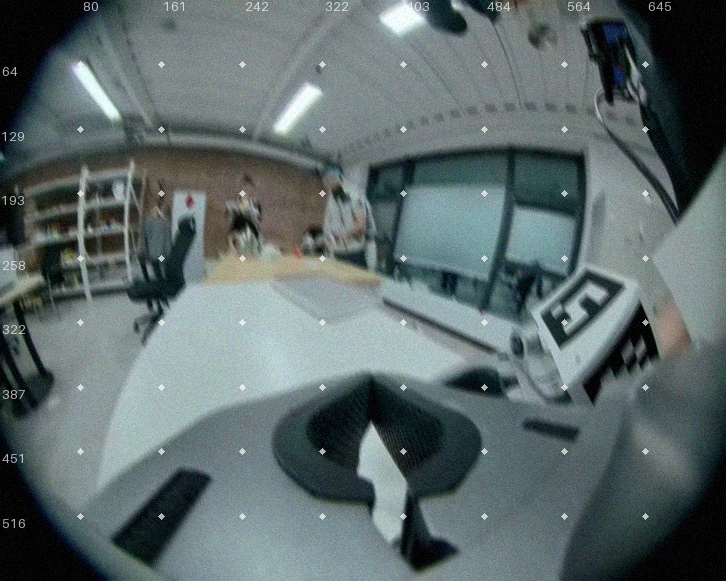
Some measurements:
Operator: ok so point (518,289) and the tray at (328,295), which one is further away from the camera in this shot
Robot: Point (518,289).
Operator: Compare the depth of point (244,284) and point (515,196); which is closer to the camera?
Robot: Point (244,284).
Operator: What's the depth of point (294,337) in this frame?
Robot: 34 cm.
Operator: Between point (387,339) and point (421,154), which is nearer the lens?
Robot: Point (387,339).
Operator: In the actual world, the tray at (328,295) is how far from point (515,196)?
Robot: 236 cm.
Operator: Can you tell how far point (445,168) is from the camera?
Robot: 222 cm.
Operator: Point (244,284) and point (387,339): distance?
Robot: 59 cm.
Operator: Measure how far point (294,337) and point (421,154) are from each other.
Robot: 323 cm.
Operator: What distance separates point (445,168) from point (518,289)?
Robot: 206 cm.
